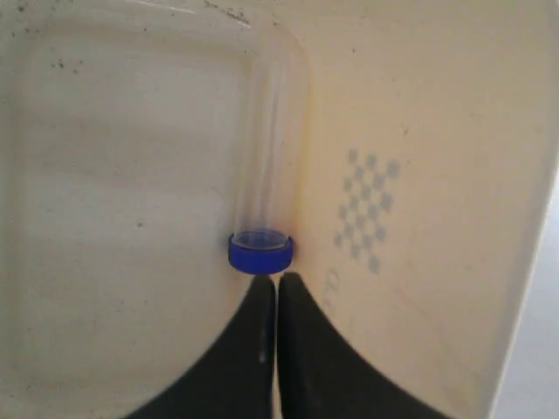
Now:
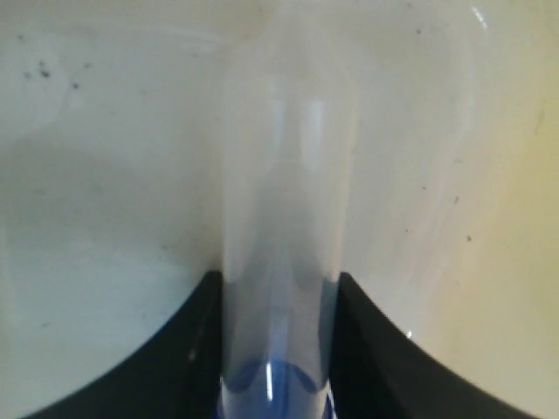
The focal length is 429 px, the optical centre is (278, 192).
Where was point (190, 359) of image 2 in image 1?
on the gripper
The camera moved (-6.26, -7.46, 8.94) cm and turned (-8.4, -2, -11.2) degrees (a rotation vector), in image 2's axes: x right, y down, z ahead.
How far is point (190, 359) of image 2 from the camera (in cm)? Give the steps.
In image 1: it moves with the camera, so can't triangulate
Depth by eye ~ 7.2 cm
